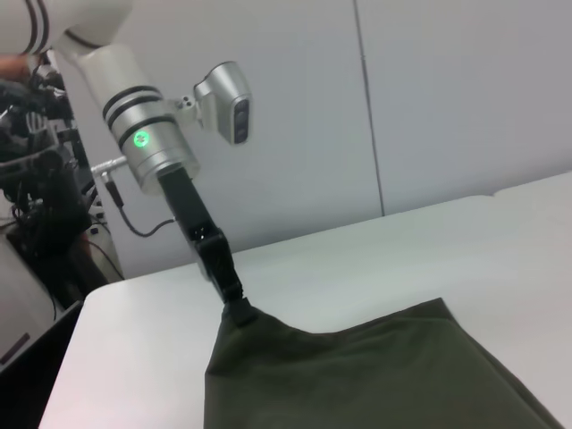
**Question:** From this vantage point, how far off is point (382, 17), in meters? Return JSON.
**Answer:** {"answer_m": 0.750}

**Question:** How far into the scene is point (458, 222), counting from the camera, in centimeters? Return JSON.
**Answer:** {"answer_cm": 72.9}

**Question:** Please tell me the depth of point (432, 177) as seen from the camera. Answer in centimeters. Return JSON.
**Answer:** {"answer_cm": 82.6}

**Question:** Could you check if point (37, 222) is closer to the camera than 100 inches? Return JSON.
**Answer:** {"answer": true}

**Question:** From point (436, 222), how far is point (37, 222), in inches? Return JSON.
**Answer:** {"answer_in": 48.8}

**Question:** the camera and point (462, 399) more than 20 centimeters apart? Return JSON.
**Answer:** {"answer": true}

